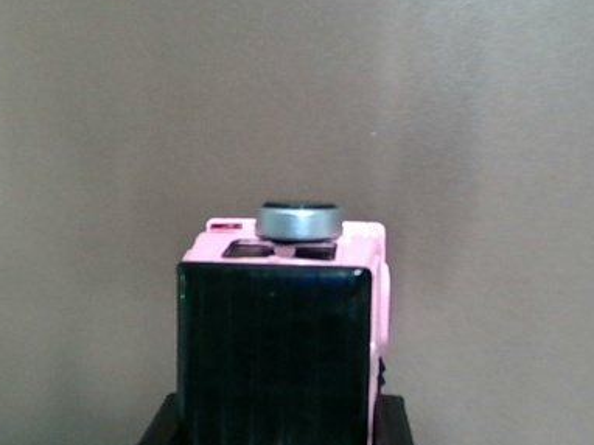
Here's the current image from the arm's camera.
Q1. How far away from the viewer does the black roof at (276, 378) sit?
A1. 13.0 cm

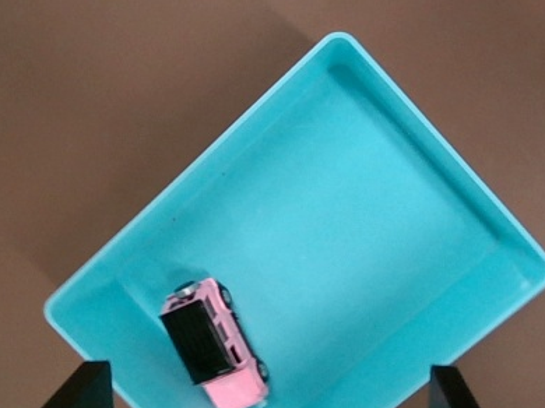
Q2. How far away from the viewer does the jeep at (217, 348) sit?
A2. 45.7 cm

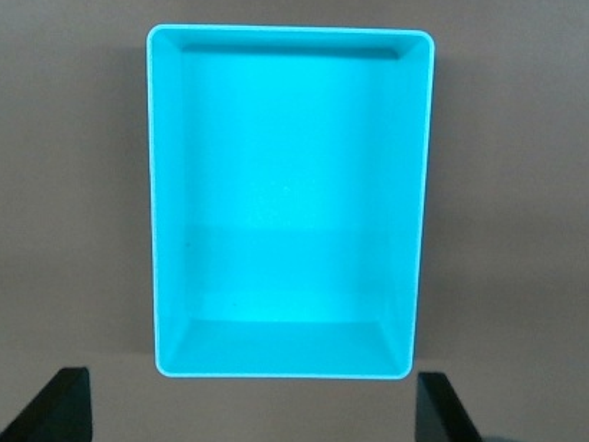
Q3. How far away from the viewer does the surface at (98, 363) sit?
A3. 63.0 cm

